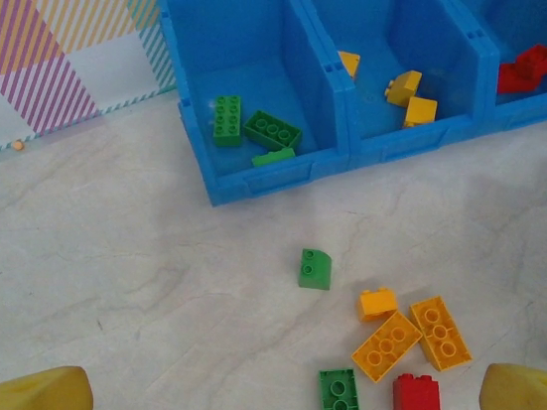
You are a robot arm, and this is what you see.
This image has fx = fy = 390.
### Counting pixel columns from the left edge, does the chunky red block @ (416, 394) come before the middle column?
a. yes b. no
b

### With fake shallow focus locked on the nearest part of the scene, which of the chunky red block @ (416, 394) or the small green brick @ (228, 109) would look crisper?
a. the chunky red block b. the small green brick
a

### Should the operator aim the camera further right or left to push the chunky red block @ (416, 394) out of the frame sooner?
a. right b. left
b

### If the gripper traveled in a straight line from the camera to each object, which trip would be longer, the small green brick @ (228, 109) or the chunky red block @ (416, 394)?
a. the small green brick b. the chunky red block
a

